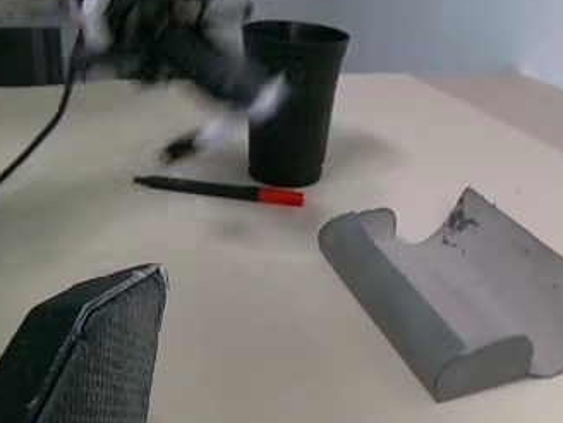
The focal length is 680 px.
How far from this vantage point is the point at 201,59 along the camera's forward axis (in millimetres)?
391

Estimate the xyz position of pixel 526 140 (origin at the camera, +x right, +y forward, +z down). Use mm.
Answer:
(253, 687, -74)

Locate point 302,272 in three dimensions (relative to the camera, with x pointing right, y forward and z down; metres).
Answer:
(0.014, 0.421, 0.038)

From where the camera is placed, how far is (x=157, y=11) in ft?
1.29

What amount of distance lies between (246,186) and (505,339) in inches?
9.67

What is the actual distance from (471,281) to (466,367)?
0.11 metres

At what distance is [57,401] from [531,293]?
0.36 meters

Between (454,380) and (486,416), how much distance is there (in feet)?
0.07

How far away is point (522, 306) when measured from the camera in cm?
39.0

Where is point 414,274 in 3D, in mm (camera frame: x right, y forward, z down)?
(85, 421, 40)

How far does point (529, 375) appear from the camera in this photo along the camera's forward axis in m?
0.34

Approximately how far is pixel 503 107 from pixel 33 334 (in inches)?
30.62

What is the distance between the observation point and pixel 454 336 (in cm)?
32.4

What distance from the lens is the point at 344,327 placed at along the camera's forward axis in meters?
0.37

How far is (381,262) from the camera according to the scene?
38.2 centimetres

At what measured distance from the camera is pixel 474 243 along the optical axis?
43.7 centimetres

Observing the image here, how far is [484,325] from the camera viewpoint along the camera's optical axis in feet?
1.23
